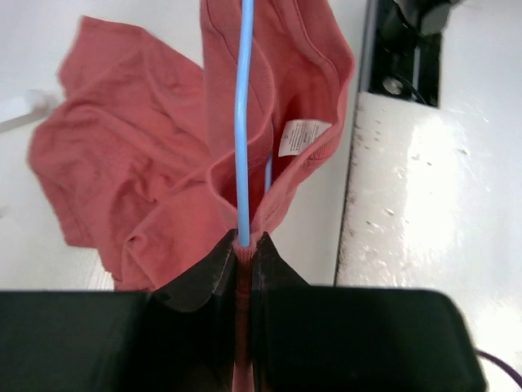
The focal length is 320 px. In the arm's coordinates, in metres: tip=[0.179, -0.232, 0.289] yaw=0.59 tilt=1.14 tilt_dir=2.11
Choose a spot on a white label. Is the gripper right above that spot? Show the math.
White label: at (302, 132)
Where the gripper would land: (232, 267)
Error right in the image ≈ 0.033 m
Error up in the image ≈ 0.063 m
Image right, in the arm's axes = (cos(yaw), sin(yaw)) = (cos(0.59), sin(0.59)) = (0.831, 0.556)
Image up, in the arm's axes = (-sin(yaw), cos(yaw)) = (-0.556, 0.831)
Move = error right × image right + error up × image up = 0.033 × (0.831, 0.556) + 0.063 × (-0.556, 0.831) = (-0.008, 0.071) m
New position = tip + move = (0.179, -0.232) + (-0.008, 0.071) = (0.171, -0.161) m
Distance to move = √((-0.008)² + 0.071²) = 0.071 m
Lined up (within 0.02 m)? 0.071 ≥ 0.02, so no
